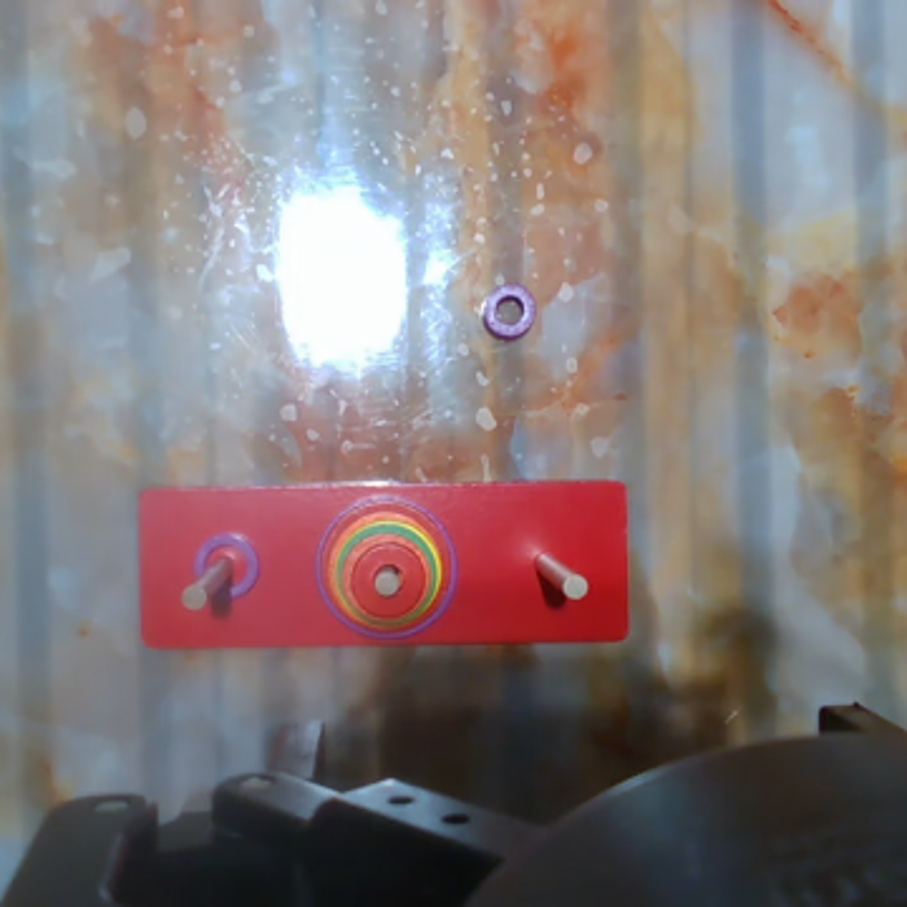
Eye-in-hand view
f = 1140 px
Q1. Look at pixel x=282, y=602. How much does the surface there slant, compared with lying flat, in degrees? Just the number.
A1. 3

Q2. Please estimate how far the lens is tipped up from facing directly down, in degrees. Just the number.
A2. 4

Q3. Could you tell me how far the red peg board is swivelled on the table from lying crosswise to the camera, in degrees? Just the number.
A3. 1

